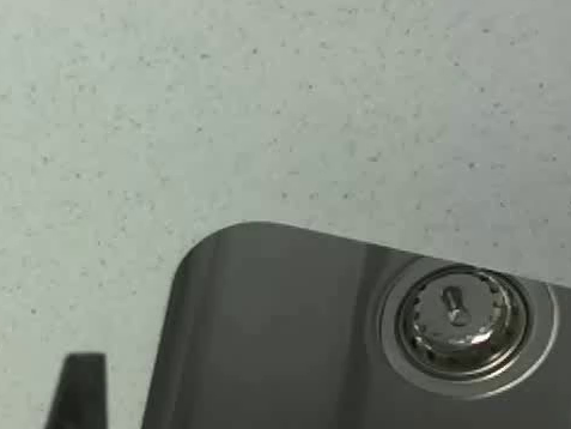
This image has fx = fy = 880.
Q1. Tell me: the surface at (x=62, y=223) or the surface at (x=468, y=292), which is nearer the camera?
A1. surface at (x=62, y=223)

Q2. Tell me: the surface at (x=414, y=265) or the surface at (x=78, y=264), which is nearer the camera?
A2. surface at (x=78, y=264)

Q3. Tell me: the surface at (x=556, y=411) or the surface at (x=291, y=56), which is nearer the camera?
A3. surface at (x=291, y=56)

